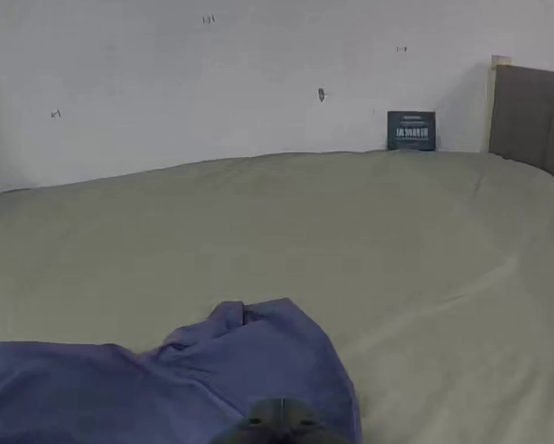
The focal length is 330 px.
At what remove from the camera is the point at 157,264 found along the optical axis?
0.510 m

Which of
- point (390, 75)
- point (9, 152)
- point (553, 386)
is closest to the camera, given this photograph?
point (553, 386)

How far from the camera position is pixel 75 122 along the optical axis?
1077 mm

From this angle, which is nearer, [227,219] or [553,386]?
[553,386]

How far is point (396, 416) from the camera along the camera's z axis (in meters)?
0.250

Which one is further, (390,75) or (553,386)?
(390,75)

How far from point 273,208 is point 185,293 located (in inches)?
11.11

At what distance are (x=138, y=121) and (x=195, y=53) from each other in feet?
1.000

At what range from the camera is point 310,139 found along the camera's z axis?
1100 mm

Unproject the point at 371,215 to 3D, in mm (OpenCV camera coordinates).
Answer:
(173, -14, 595)

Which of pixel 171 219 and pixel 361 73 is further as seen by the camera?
pixel 361 73

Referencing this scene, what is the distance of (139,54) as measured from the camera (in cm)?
98.3

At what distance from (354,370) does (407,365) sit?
0.056 meters

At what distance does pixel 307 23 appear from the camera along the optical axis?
0.939 meters

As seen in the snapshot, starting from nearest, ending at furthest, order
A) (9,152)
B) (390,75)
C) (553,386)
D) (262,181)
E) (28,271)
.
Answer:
(553,386) < (28,271) < (262,181) < (390,75) < (9,152)

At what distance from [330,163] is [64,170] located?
1022 millimetres

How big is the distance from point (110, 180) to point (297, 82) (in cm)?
69.3

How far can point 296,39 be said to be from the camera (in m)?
0.964

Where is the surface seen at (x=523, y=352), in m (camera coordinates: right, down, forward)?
(0.273, 0.137, 0.280)

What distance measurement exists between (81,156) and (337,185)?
980 millimetres

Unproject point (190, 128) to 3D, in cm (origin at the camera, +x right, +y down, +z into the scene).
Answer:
(-29.5, -32.1, 109.1)

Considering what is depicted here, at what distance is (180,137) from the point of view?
3.614 feet

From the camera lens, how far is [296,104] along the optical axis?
1.054 meters
